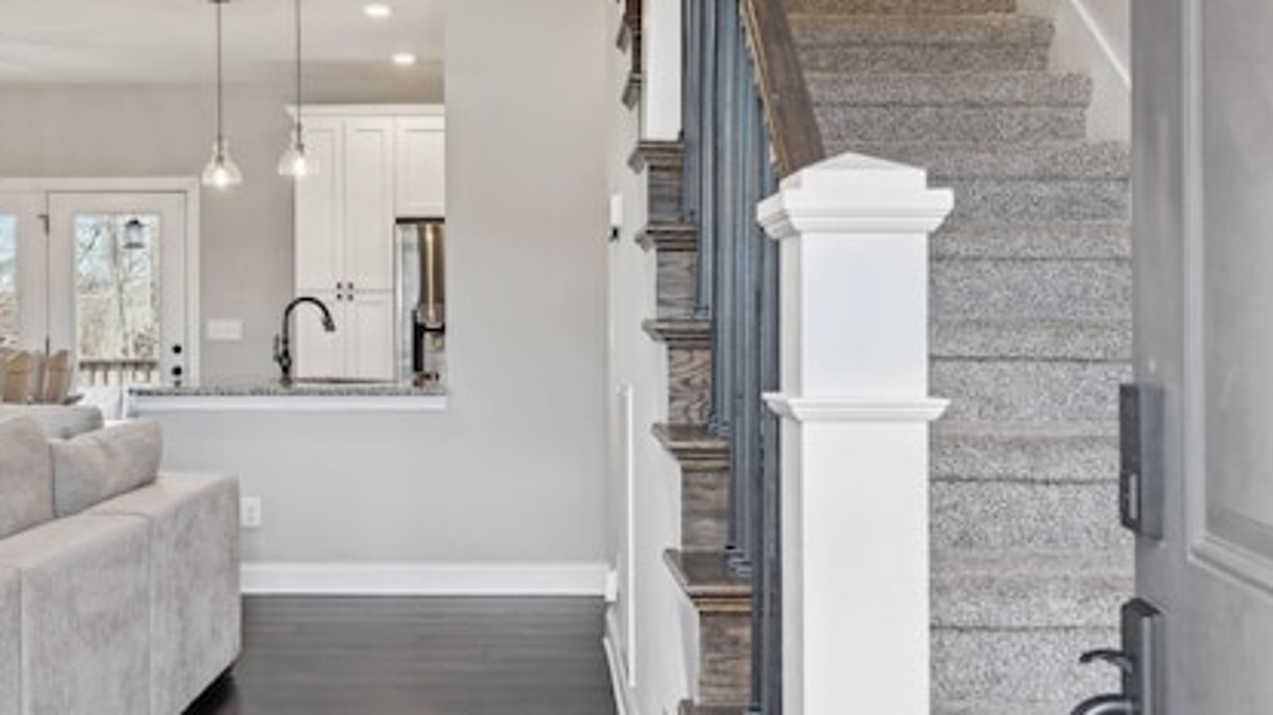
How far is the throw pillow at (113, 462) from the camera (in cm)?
365.2
